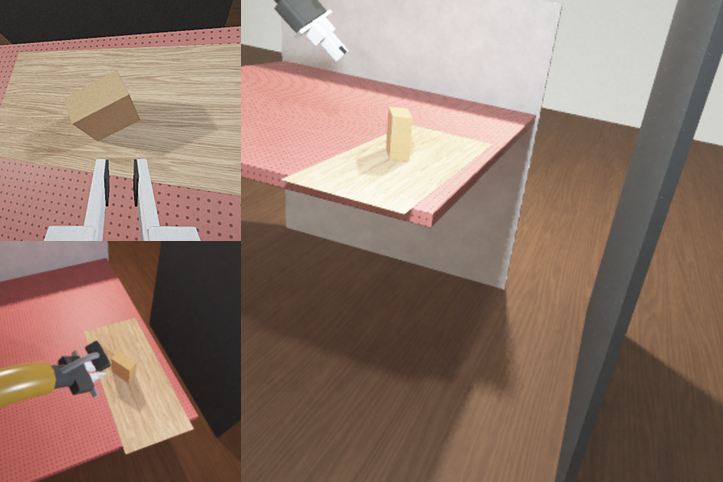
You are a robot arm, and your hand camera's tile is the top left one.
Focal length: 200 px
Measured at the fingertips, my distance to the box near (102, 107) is 14 cm.
